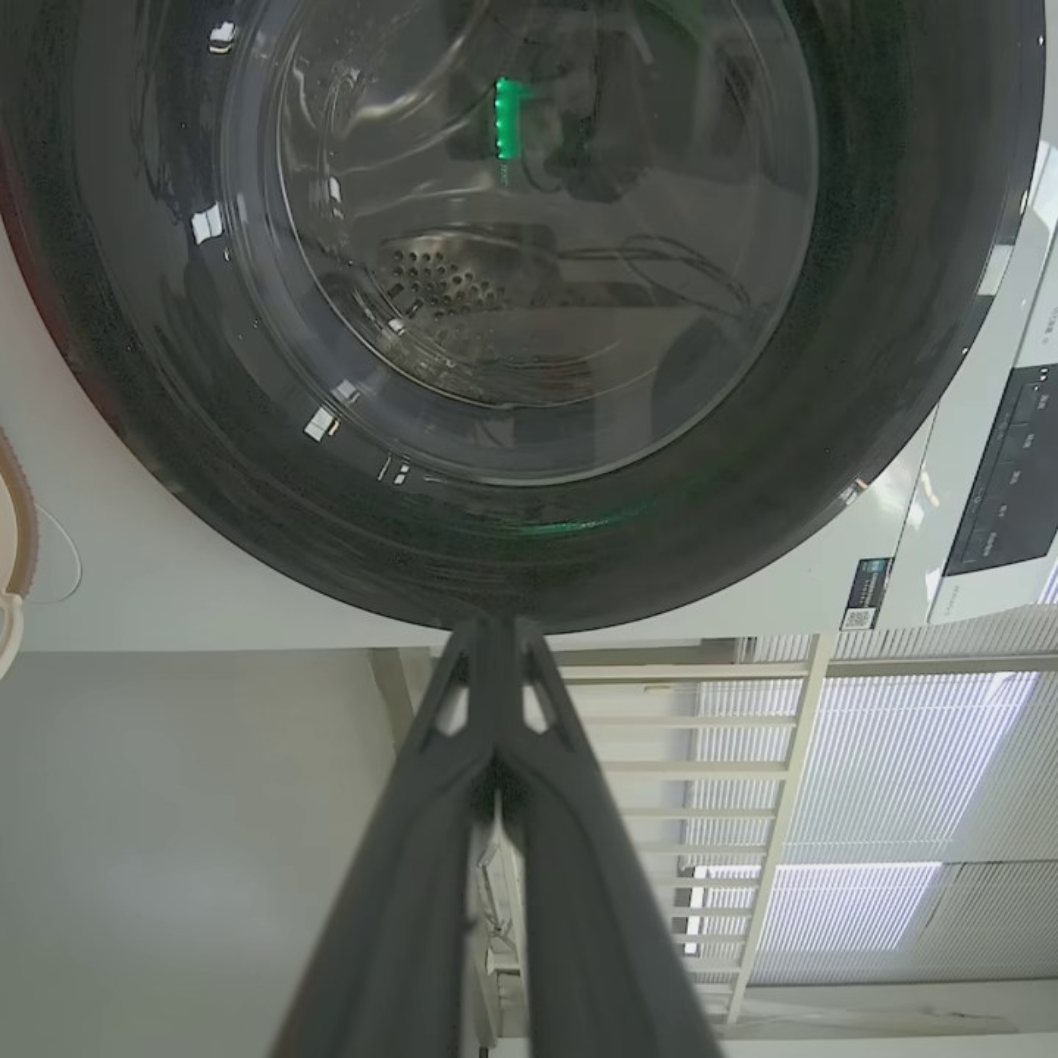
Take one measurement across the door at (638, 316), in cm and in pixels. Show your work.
Physical span ≈ 47.7 cm
Endpoints: (41, 316), (980, 316)
Span in pixels = 980 − 41 = 939 px
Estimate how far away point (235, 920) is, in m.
1.000
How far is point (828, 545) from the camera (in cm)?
48.7
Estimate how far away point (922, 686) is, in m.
1.983
